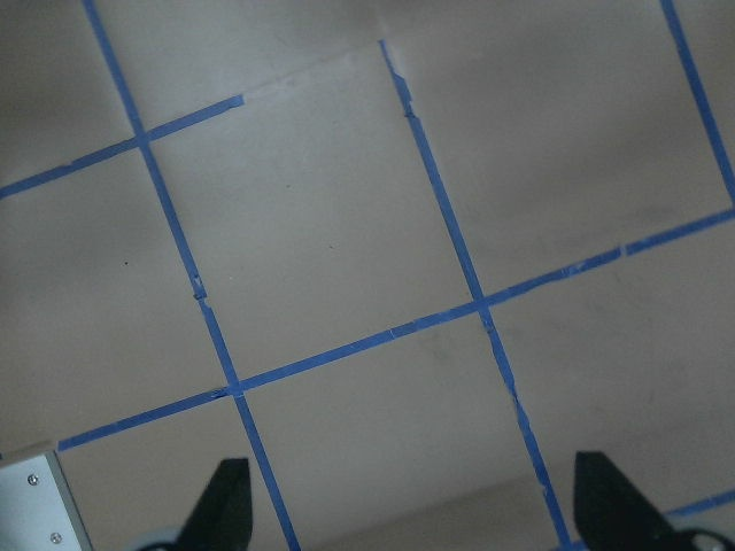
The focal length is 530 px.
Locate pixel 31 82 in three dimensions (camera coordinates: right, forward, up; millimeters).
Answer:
(-317, 488, 176)

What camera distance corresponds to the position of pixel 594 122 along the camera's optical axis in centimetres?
46.2

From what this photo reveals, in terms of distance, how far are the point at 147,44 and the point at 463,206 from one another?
1.055ft

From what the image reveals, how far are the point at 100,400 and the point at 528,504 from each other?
40.8cm

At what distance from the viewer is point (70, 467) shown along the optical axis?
50.2 cm

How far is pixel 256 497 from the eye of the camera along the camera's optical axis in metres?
0.493

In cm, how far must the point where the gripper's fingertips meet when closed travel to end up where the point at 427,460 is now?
34.4

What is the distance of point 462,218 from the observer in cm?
47.2

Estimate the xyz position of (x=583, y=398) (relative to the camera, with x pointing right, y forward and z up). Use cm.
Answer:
(18.7, 47.3, -11.3)

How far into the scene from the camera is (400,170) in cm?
47.3

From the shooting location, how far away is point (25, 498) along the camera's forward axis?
0.496m

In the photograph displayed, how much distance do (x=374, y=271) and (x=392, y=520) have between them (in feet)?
0.754

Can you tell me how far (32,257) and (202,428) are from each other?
8.91 inches

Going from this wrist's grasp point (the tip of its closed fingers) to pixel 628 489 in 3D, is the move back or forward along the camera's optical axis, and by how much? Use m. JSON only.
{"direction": "back", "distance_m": 0.037}

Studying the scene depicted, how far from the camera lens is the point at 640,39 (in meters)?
0.456

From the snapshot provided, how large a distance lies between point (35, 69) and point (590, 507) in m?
0.567

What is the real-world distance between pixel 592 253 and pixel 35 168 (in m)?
0.514

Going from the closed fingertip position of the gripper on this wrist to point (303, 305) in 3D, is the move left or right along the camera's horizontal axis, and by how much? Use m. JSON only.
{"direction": "left", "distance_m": 0.075}

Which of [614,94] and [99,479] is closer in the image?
[614,94]

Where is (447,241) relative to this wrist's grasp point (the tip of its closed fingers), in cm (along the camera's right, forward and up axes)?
(5.4, 31.4, 8.7)

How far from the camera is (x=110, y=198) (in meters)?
0.489

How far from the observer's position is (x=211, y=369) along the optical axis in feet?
1.610

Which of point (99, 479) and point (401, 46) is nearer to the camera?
point (401, 46)

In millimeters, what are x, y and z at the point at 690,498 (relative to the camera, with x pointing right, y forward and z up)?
(283, 471, -203)
